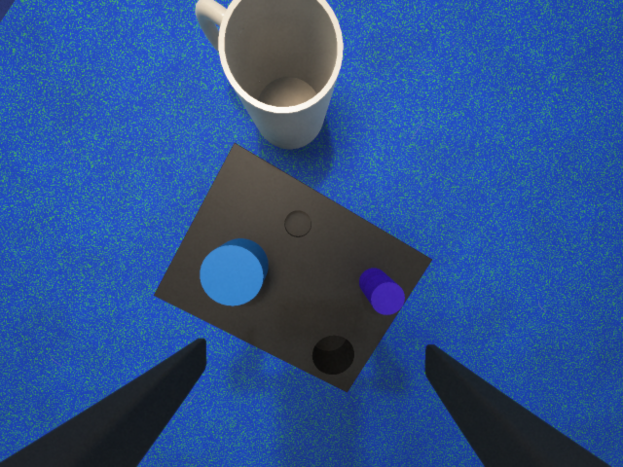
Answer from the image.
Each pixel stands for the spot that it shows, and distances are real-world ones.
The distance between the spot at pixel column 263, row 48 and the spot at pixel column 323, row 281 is 7.2 inches.
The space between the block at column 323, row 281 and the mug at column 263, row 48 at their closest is 0.7 inches.
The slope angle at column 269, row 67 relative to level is 90 degrees.
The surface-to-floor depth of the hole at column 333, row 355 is 1.5 inches.
